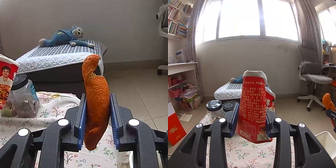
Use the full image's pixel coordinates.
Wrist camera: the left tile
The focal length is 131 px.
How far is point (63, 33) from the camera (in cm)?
96.5
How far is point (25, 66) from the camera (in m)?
0.693
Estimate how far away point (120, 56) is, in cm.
136.5
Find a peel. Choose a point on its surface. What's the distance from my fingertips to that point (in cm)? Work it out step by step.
Where the fingertips would meet: at (100, 102), depth: about 12.9 cm
Peel: at (96, 107), depth: about 10.3 cm
Ahead = object depth - fingertip depth = 10.3 - 12.9 = -2.6 cm
Right of the fingertips: about -0.4 cm
Down from the fingertips: about -0.3 cm
Straight-line distance = sqrt(ahead^2 + right^2 + down^2) = sqrt((-2.6)^2 + (-0.4)^2 + (-0.3)^2) = 2.6 cm
